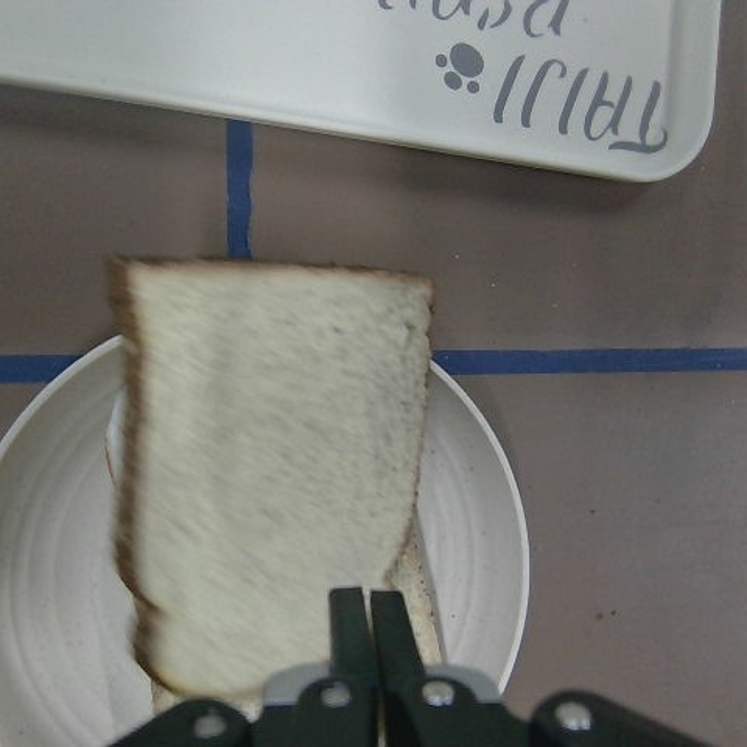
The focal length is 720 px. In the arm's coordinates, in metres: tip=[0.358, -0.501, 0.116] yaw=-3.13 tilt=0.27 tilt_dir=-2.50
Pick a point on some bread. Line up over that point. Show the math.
Bread: pixel (274, 388)
Where the gripper would land: (310, 573)
Gap right in the picture: about -0.010 m
Gap up in the picture: about 0.056 m
Picture right, in the arm's axes = (cos(yaw), sin(yaw)) = (cos(-3.13), sin(-3.13)) = (-1.000, -0.012)
Picture up, in the arm's axes = (-sin(yaw), cos(yaw)) = (0.012, -1.000)
Move = gap right * picture right + gap up * picture up = -0.010 * (-1.000, -0.012) + 0.056 * (0.012, -1.000) = (0.011, -0.056) m
Goal = tip + move = (0.358, -0.501) + (0.011, -0.056) = (0.369, -0.557) m
Length of the move = sqrt(0.011^2 + (-0.056)^2) = 0.057 m
Lined up before moving (within 0.02 m)? 0.057 >= 0.02, so no
